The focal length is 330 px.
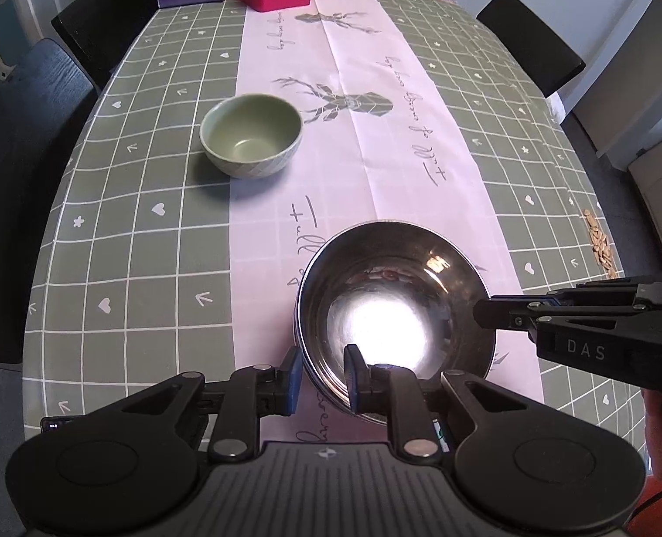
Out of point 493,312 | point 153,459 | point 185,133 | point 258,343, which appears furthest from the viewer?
point 185,133

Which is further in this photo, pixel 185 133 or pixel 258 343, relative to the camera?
pixel 185 133

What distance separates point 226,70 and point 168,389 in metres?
0.45

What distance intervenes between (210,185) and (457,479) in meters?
0.32

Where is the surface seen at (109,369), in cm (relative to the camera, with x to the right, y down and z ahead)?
(-19.2, 8.7, 22.5)

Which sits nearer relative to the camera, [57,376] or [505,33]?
[57,376]

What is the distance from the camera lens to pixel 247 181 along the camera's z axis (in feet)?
1.03

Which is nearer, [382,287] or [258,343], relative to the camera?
[382,287]

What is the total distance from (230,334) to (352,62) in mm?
423

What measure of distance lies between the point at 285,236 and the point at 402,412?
0.792 ft

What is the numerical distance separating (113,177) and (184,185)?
9.5 centimetres

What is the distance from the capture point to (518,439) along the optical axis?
55 mm

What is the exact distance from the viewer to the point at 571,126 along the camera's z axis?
1.84m

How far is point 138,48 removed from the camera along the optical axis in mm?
392

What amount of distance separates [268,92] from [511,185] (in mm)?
342

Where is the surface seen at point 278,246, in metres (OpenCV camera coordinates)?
(-0.048, -0.020, 0.293)

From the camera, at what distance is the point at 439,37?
1.728 feet

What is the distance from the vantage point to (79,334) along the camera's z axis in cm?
22.9

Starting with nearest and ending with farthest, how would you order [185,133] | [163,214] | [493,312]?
[493,312], [163,214], [185,133]

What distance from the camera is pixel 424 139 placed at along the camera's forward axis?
37.8 centimetres

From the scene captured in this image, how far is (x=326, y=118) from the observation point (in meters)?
0.37

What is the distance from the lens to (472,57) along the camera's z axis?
51.3 centimetres

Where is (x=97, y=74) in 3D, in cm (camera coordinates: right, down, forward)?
(-39.5, -33.4, 37.0)
